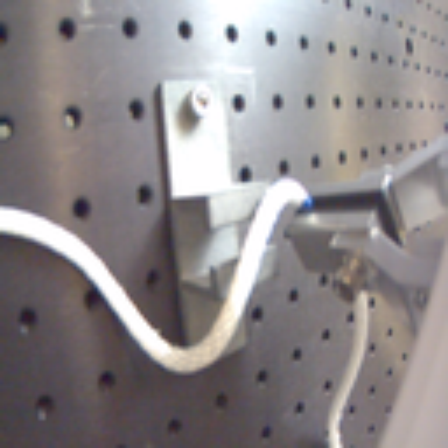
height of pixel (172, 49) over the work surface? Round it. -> around 0 centimeters
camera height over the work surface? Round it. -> around 13 centimeters
